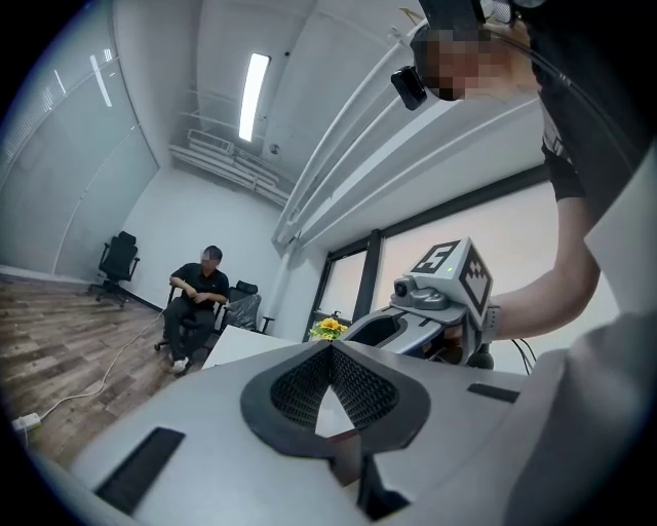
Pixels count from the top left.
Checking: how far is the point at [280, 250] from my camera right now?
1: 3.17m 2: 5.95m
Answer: 1
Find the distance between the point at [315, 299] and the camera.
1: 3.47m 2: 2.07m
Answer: 2
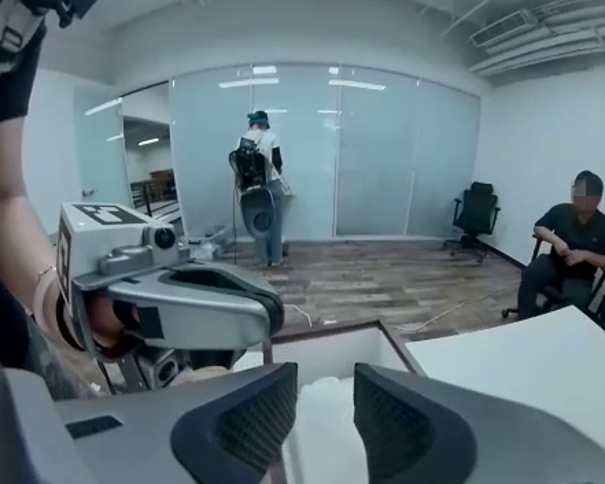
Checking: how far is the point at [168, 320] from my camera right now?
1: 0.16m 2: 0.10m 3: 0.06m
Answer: 2
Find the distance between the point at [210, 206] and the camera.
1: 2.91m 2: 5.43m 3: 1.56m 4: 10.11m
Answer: 1
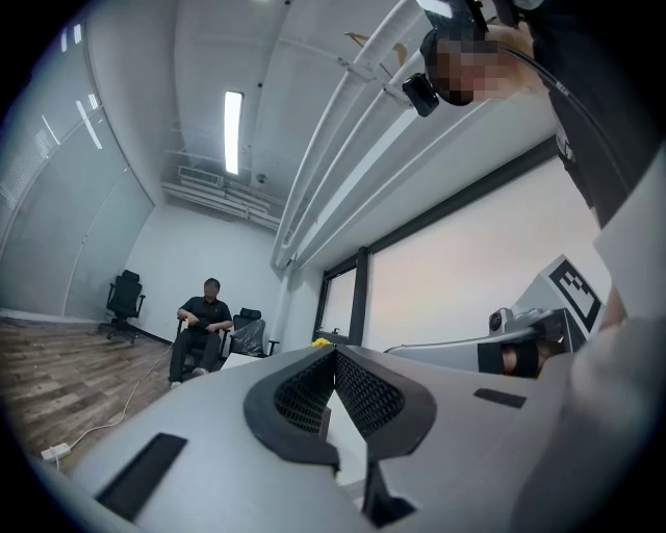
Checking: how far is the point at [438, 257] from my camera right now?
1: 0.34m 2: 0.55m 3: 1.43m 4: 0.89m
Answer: 4
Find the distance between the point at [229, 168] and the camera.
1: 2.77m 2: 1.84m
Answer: 2
